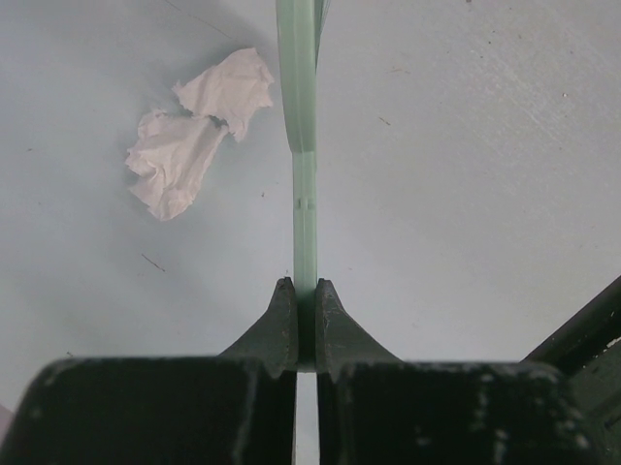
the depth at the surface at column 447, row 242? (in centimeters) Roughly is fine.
32 cm.
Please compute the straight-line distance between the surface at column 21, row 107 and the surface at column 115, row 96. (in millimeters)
85 mm.
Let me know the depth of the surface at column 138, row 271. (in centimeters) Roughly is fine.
35 cm.
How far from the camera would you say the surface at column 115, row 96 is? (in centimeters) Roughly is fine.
31 cm.
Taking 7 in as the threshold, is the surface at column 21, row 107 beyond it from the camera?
Yes.
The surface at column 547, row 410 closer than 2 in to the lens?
Yes.
